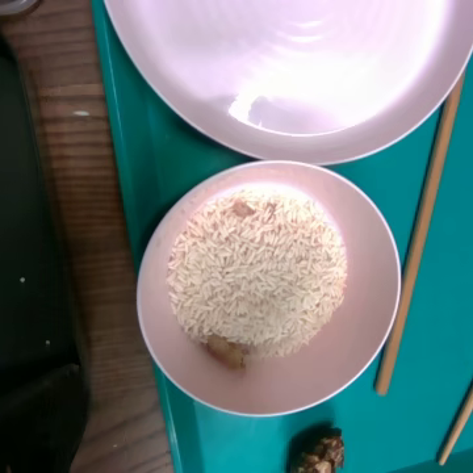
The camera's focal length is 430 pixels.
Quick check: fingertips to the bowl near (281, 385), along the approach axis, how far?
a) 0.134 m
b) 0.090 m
b) 0.090 m
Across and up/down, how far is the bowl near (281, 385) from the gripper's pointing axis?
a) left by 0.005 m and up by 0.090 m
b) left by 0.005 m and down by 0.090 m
b) left by 0.005 m and down by 0.090 m
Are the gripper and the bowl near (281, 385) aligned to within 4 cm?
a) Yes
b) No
b) No
